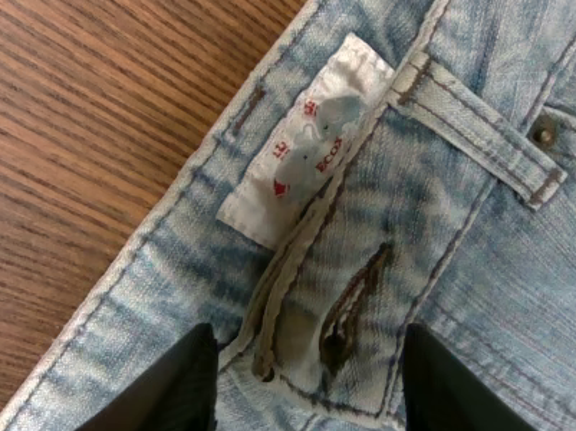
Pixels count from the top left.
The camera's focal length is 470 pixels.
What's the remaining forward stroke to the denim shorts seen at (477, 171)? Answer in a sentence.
Depth-wise, along the approach, the denim shorts seen at (477, 171) lies in front of the fingers by 4.7 centimeters.
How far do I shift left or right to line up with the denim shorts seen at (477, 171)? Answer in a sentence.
The lateral move that lines the hand up with the denim shorts seen at (477, 171) is 4.6 centimeters to the right.
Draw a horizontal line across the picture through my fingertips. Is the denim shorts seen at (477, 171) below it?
No.
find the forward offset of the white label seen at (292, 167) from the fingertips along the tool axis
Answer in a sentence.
Looking down the gripper's axis, the fingertips are behind the white label seen at (292, 167) by 3.4 centimeters.
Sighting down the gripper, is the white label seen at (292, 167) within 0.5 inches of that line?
no
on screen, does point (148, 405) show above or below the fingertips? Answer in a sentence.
In the 2D image, point (148, 405) is below the fingertips.
